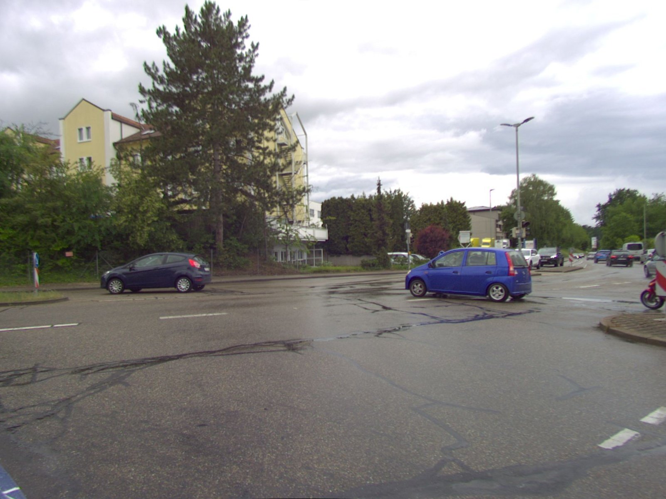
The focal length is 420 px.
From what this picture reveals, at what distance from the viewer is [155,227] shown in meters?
21.8

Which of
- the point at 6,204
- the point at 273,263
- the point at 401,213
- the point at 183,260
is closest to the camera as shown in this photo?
the point at 183,260

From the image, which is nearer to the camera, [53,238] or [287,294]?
[287,294]

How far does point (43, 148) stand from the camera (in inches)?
749

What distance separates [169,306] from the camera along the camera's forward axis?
29.6 ft

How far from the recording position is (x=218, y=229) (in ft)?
83.3

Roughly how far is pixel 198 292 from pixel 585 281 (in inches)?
526

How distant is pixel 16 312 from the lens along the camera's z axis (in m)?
8.36

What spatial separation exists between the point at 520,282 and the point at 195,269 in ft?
33.3

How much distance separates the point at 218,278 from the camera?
1463cm

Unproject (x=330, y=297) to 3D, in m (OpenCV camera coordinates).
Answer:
(-0.08, 1.20, 10.77)

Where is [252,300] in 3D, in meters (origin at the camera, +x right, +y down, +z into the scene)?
(-2.00, 1.23, 10.21)

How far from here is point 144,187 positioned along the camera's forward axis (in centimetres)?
2380

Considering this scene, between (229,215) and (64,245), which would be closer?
(64,245)

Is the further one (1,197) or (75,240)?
(75,240)

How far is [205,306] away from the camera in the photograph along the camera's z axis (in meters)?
9.23

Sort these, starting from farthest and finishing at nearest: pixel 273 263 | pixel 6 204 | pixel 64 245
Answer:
1. pixel 273 263
2. pixel 64 245
3. pixel 6 204

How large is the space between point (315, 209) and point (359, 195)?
14.2 meters

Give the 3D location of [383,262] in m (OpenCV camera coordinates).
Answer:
(3.91, 1.00, 33.07)

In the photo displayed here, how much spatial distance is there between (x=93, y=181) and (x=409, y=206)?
3897 centimetres

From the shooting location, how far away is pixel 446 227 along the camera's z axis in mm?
38933

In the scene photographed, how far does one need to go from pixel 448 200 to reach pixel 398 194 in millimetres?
6030

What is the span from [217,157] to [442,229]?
71.0 ft
